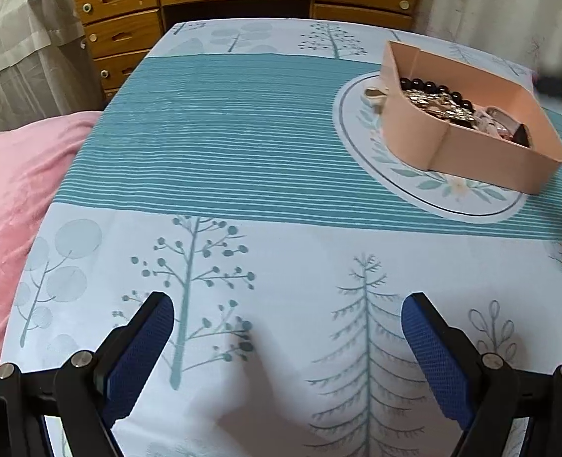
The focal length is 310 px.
Of the box located at (455, 147) and point (52, 174), which one is farther from the camera?
(A) point (52, 174)
(B) the box located at (455, 147)
A
How far is it from the box located at (455, 147) over to the tablecloth located at (285, 264)?
(A) 147 mm
(B) 233 mm
A
What distance is there between point (378, 218) and point (266, 318)?
(A) 136 mm
(B) 96 mm
B
What distance separates the tablecloth located at (285, 264) from the camera?
(A) 175 mm
(B) 109 mm
(C) 68 mm
(D) 42 mm
A
Can you tell how far point (266, 318) is from the camera?
(A) 72 mm
(B) 158 mm
(C) 33 mm
(D) 345 mm
B
Find the distance between point (143, 430) and point (464, 352).
(A) 101 mm
(B) 67 mm
(C) 151 mm
C
